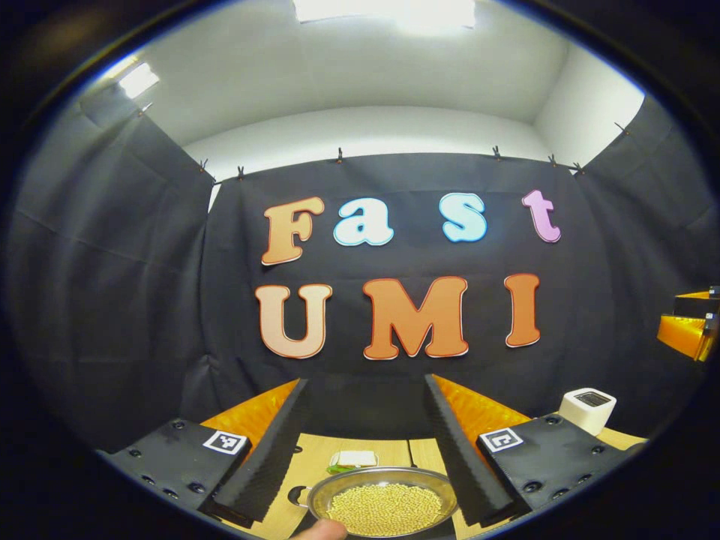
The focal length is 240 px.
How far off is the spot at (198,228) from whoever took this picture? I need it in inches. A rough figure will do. Roughly 31 in
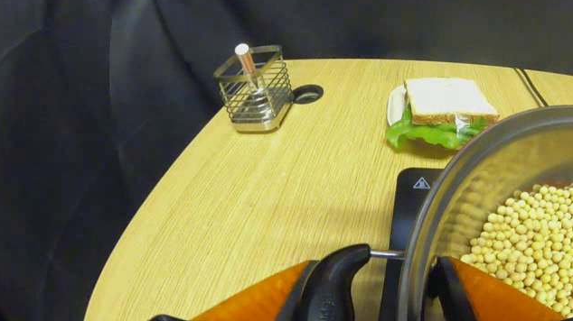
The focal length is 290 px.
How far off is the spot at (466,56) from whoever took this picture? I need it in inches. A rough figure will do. Roughly 15 in
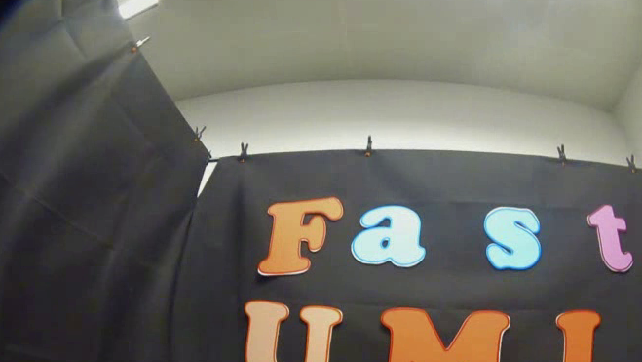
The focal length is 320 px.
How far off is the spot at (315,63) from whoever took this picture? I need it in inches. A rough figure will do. Roughly 97 in
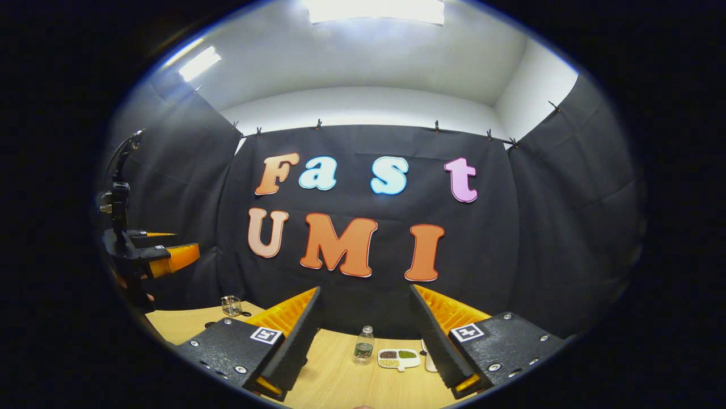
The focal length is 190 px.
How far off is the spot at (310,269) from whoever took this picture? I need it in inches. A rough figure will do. Roughly 35 in
